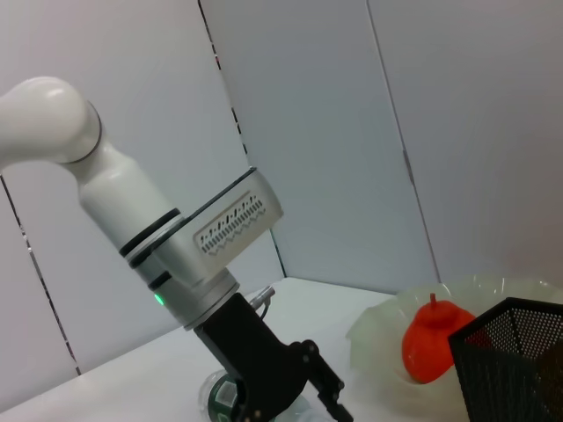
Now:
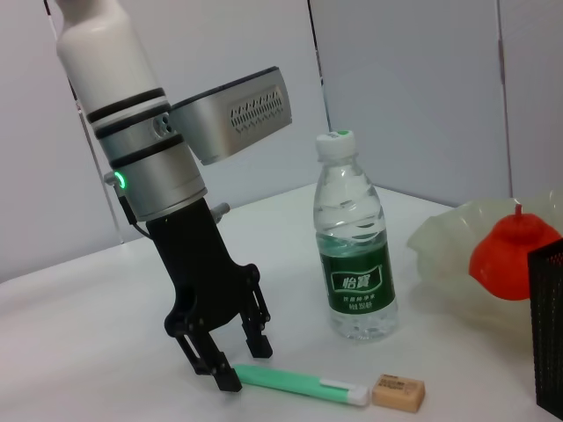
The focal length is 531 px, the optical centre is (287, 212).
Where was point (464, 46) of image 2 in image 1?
[376, 156]
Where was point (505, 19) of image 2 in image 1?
[404, 133]
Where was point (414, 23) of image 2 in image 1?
[332, 140]
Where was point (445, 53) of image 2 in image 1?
[361, 162]
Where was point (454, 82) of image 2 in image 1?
[373, 186]
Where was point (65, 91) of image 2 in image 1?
[15, 233]
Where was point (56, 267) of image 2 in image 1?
[14, 409]
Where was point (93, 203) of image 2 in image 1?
[47, 338]
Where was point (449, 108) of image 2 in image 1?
[373, 208]
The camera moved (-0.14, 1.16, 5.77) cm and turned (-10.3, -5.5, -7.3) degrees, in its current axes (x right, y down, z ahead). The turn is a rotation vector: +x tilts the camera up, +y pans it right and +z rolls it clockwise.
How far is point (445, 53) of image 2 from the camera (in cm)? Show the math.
In image 1: (361, 162)
Lens distortion: small
Corrected for the turn = (361, 162) rotated by (10.3, 5.5, 7.3) degrees = (430, 75)
Parallax in y = 75 - 53 = 22 px
Pixels from centre = 75 - 212 = -137 px
Depth = (focal length * move down - pixels from centre * move ahead) / parallax = (531 * 1.16 - (-137) * 5.77) / 22 = (615.96 - (-790.49)) / 22 = 1406.45 / 22 = 63.9 cm
